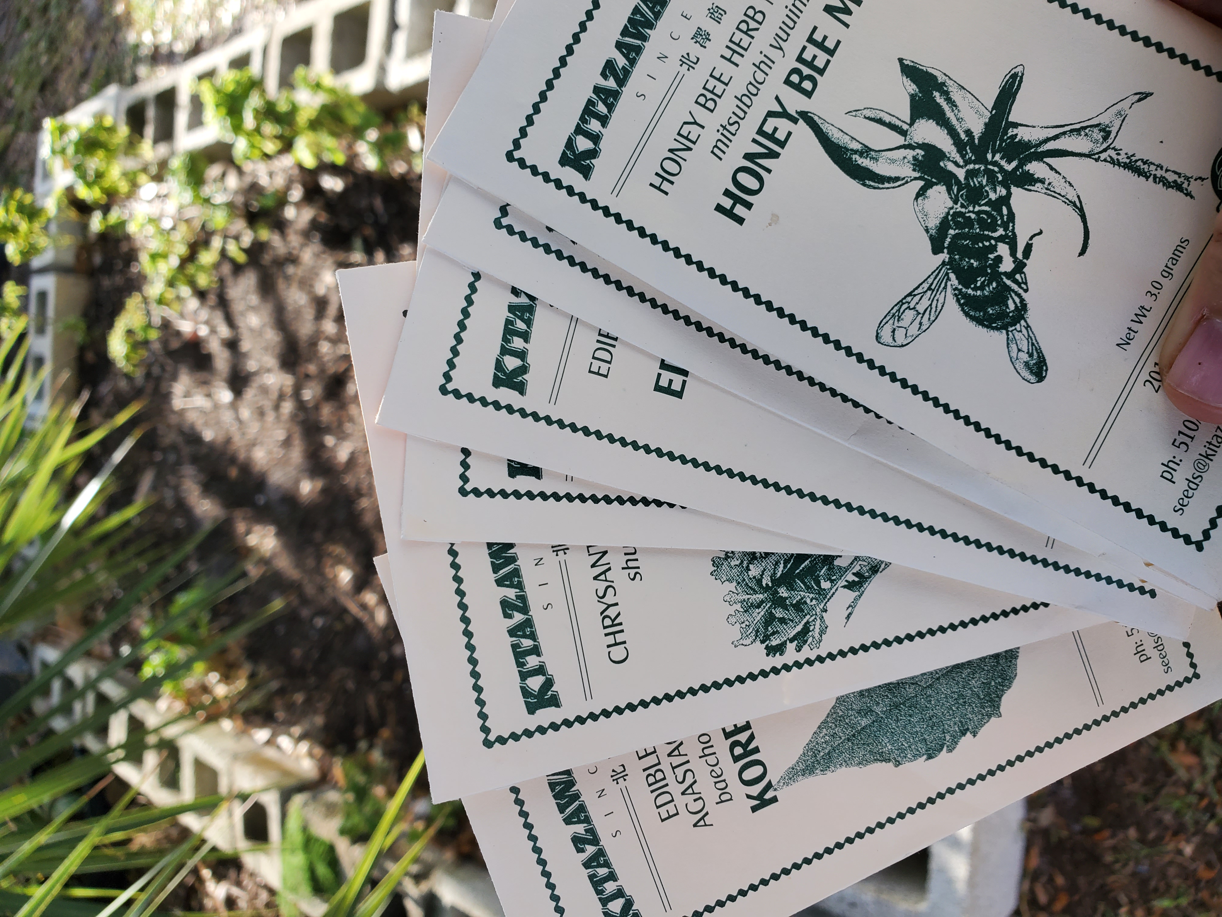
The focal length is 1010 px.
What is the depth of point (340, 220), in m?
2.00
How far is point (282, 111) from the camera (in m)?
1.91
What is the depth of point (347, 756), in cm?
209.0
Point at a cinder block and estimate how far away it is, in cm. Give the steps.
Position in the image: (53, 334)
Opposite edges: (44, 413), (59, 272)
Size in pixels = sqrt((59 - 44)^2 + (413 - 272)^2) = 142 px
Physical size ≈ 36.0 cm
Distance = focal length * physical size / size in pixels = 1010 * 36.0 / 142 = 256.1 cm
